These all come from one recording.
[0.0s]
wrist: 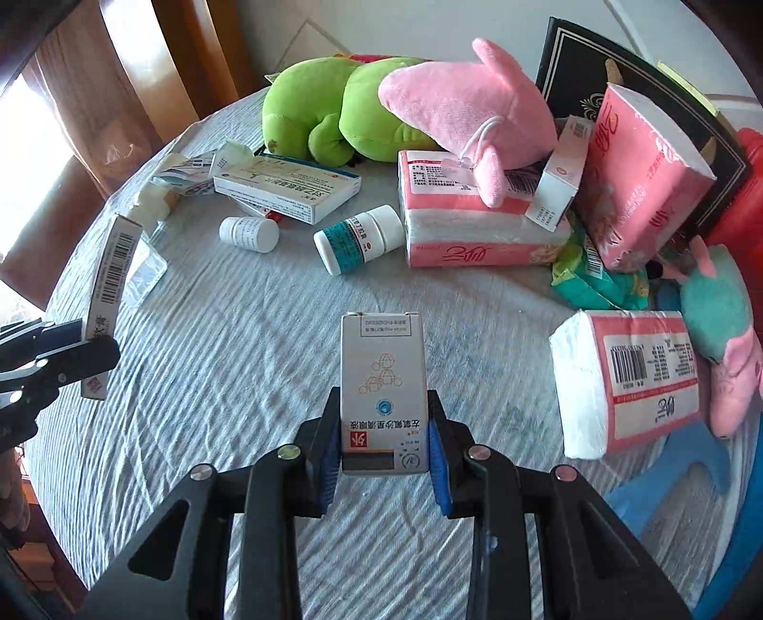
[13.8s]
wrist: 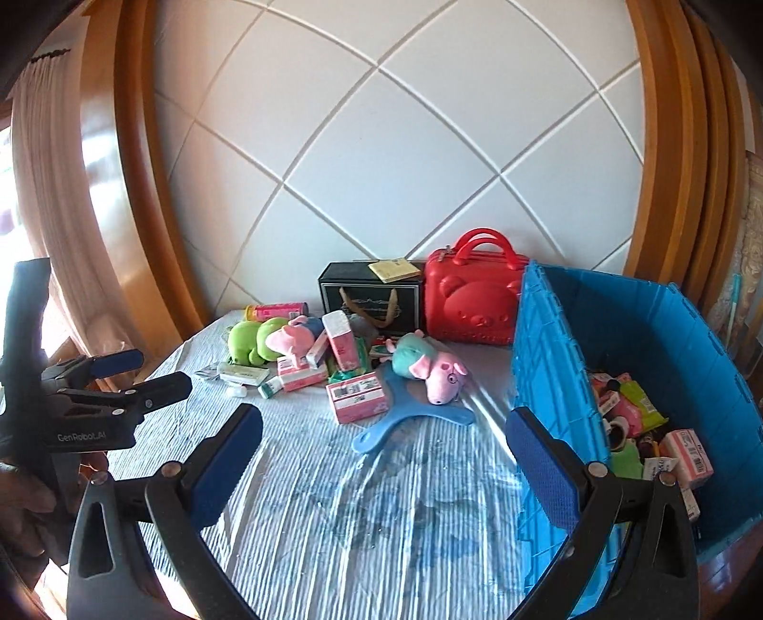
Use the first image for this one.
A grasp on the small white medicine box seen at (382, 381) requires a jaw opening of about 0.03 meters.
